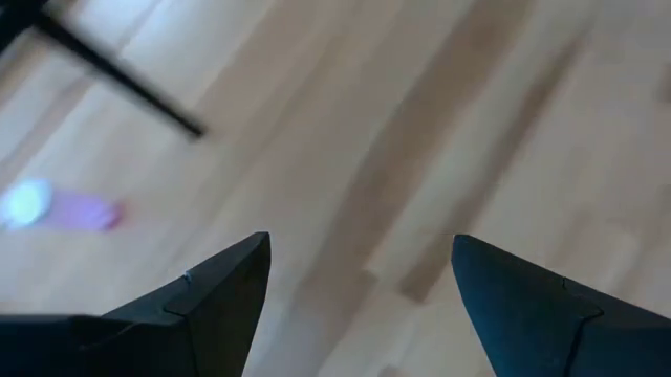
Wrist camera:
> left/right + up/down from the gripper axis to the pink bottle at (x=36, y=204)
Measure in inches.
9.7 to the left, 1.7 down
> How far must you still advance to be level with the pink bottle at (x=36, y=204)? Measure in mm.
145
